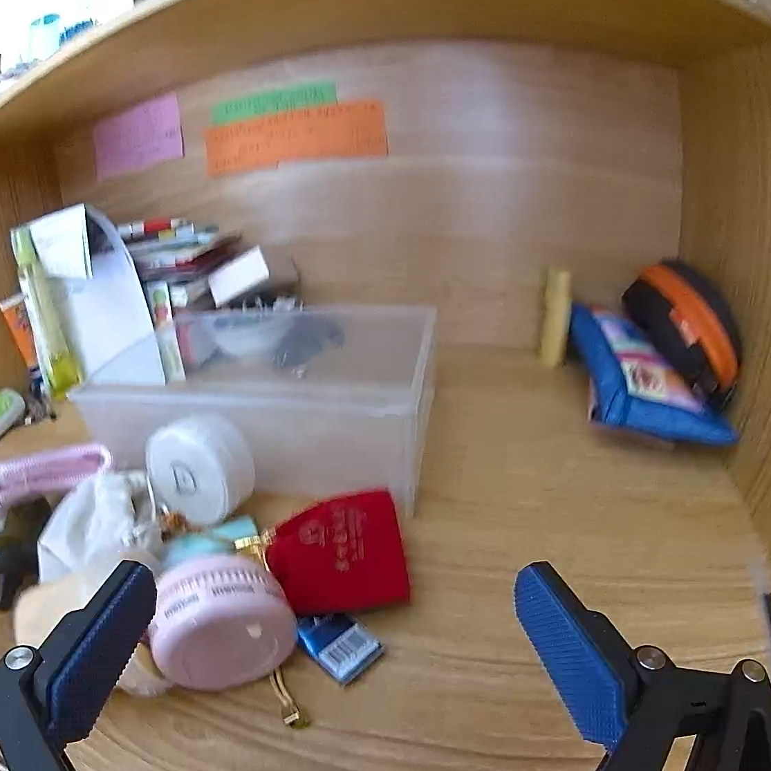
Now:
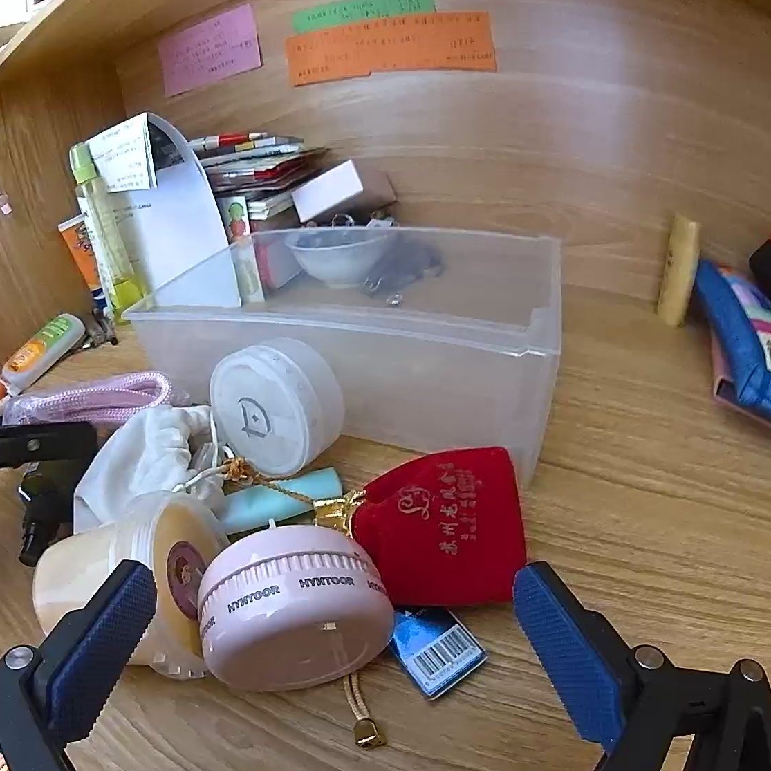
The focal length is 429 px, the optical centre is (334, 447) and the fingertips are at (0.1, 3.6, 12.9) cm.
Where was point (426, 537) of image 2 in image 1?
[324, 561]
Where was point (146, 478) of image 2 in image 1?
[100, 531]
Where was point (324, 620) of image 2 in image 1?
[250, 625]
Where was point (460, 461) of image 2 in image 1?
[350, 501]
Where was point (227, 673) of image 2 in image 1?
[175, 672]
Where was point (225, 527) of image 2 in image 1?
[165, 566]
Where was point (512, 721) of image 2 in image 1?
[413, 697]
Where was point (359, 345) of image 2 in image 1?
[267, 415]
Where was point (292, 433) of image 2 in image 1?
[215, 490]
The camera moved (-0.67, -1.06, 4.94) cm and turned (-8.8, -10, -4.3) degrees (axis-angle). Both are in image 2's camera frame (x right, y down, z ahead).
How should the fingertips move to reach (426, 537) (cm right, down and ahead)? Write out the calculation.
Same point in image 1: (324, 561)
Lens distortion: small
Without the rotation = (324, 561) rotated by (8.8, 10, 4.3) degrees = (393, 495)
Disparity in y = 495 - 537 = -42 px
Pixels from centre = 495 - 447 = 48 px
Depth = (focal length * move down - pixels from centre * move ahead) / disparity = (429 * (-1.06) - 48 * 4.94) / (-42) = (-454.74 - 237.12) / (-42) = -691.86 / (-42) = 16.5 cm
Right of the camera ≈ 3.7 cm
Down from the camera ≈ 3.6 cm
From the fingertips = (right, down, depth) - fingertips = (3.7, 3.6, 16.5) - (0.1, 3.6, 12.9) = (3.6, 0.0, 3.6) cm
Is that point where the fingertips would close? no
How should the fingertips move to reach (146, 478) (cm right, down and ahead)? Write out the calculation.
Same point in image 1: (100, 531)
Lens distortion: too large to triangulate
Depth by eye ≈ 17.7 cm
Right of the camera ≈ -8.3 cm
Down from the camera ≈ 1.4 cm
From the fingertips = (right, down, depth) - fingertips = (-8.3, 1.4, 17.7) - (0.1, 3.6, 12.9) = (-8.4, -2.2, 4.8) cm
Is that point where the fingertips would close? no
